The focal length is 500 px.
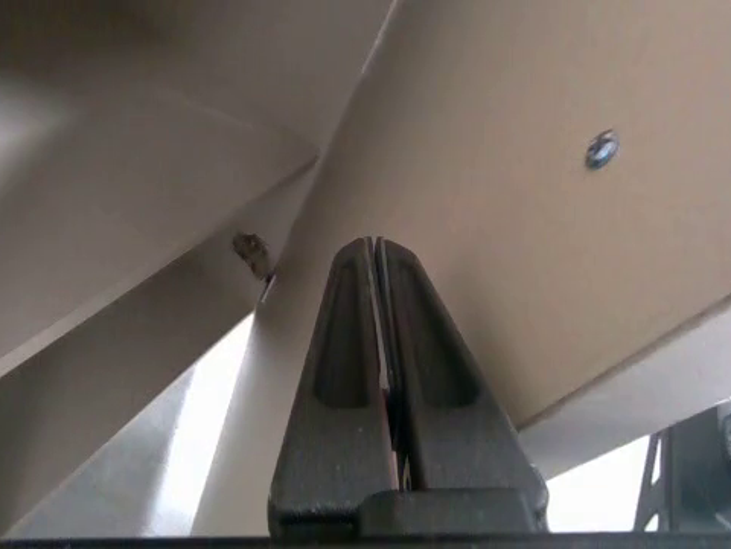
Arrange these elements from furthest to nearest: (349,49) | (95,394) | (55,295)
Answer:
(95,394), (349,49), (55,295)

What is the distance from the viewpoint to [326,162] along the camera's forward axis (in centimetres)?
46.9

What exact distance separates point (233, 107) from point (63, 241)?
0.23 m

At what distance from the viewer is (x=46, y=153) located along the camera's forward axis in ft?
1.20

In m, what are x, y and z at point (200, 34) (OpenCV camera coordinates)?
(-0.162, -0.235, 0.475)

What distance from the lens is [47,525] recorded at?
53.2cm

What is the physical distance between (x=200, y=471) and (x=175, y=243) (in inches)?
16.16

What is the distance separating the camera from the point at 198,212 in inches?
15.31

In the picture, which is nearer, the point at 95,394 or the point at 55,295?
the point at 55,295

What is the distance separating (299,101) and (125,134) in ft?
0.52

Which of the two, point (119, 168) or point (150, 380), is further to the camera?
point (150, 380)

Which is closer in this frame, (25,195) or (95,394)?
(25,195)

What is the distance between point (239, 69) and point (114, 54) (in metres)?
0.12

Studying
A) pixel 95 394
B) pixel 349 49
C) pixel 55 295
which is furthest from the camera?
pixel 95 394

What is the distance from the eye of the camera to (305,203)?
507 mm

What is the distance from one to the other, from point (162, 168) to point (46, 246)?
0.386 feet

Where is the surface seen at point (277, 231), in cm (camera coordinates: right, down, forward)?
(-10.1, -5.0, 56.2)

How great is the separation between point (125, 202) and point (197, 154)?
8.6 cm

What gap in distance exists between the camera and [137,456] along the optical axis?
61.1cm

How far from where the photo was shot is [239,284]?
64.3cm

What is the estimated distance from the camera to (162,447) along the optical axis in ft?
2.07

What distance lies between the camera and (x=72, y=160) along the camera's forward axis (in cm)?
37.0

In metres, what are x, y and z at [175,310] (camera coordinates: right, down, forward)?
(-0.250, 0.046, 0.637)
